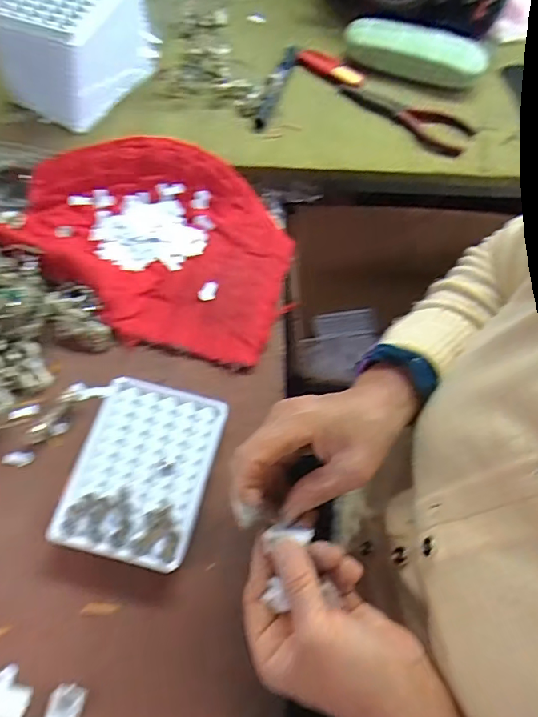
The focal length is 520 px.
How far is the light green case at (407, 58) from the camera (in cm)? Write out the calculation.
Edge pixels: (343, 37), (487, 69)
Real size ≈ 17.0 cm
Size in pixels = √((487 − 343)² + (69 − 37)²) = 148 px
Depth = focal length × real size ÷ size in pixels = 520 × 17.0 ÷ 148 = 59.7 cm
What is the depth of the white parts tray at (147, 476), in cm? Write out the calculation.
Edge pixels: (163, 386), (111, 559)
Real size ≈ 14.1 cm
Size in pixels = √((163 − 111)² + (559 − 386)²) = 181 px
Depth = focal length × real size ÷ size in pixels = 520 × 14.1 ÷ 181 = 40.5 cm
